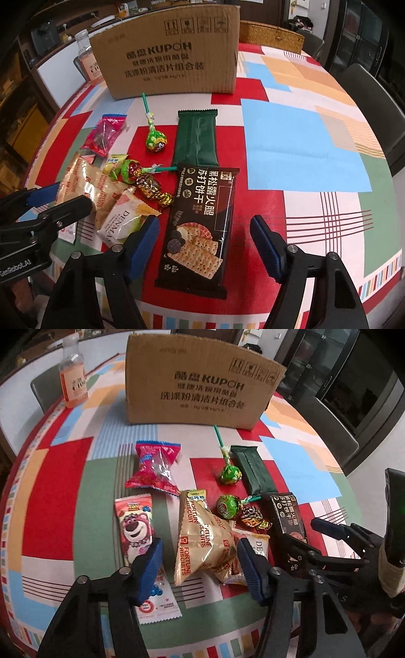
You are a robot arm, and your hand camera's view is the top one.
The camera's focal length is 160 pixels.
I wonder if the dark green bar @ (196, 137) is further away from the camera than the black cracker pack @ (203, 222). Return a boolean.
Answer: true
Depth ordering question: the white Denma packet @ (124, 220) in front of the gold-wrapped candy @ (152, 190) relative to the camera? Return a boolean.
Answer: true
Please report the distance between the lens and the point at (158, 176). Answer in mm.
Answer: ~168 mm
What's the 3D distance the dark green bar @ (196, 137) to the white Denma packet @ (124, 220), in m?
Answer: ~0.120 m
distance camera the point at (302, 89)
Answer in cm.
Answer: ~25.3 cm
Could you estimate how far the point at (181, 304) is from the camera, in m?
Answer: ~0.105 m
